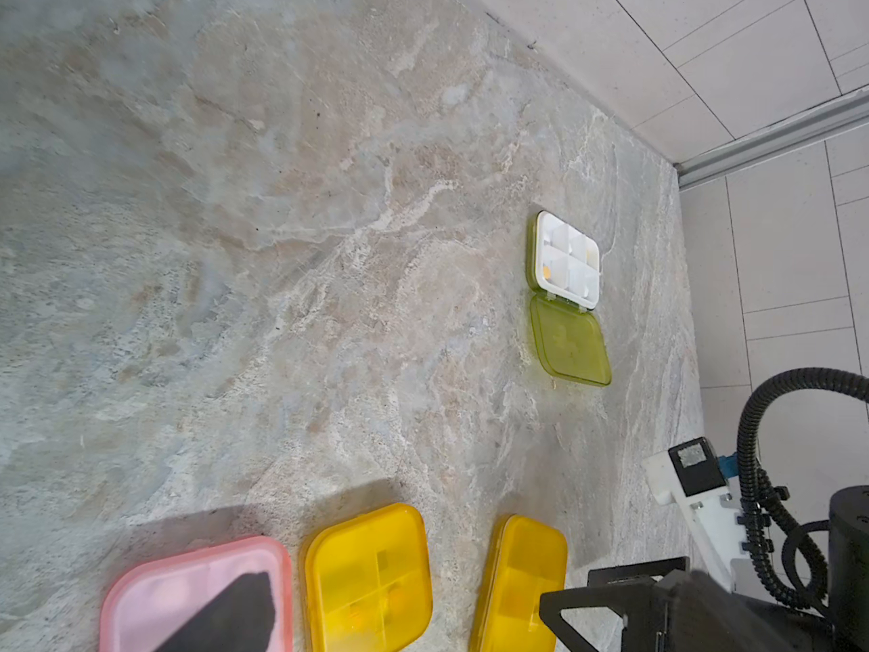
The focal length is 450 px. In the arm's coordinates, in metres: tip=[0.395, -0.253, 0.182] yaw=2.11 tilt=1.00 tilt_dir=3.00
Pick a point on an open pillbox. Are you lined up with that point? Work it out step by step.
Open pillbox: at (566, 258)
Spot straight below the gripper: (223, 514)
Error right in the image ≈ 0.255 m
Error up in the image ≈ 0.182 m
Image right, in the arm's axes = (cos(yaw), sin(yaw)) = (cos(2.11), sin(2.11)) = (-0.513, 0.858)
Image up, in the arm's axes = (-sin(yaw), cos(yaw)) = (-0.858, -0.513)
Move = error right * image right + error up * image up = 0.255 * (-0.513, 0.858) + 0.182 * (-0.858, -0.513) = (-0.287, 0.125) m
New position = tip + move = (0.395, -0.253) + (-0.287, 0.125) = (0.108, -0.128) m
Distance to move = sqrt((-0.287)^2 + 0.125^2) = 0.313 m
Lined up (within 0.02 m)? 0.313 >= 0.02, so no
